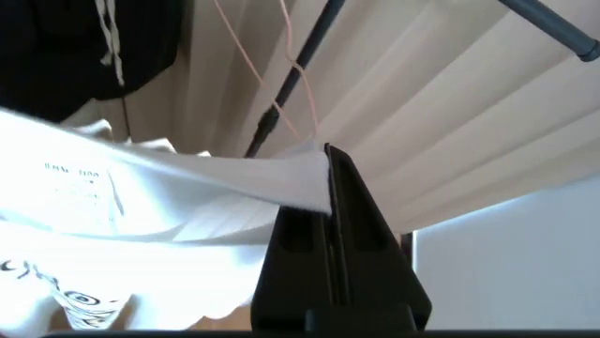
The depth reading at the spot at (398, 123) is 943 mm.
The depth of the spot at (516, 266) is 1021 mm.
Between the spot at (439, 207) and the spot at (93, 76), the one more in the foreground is the spot at (93, 76).
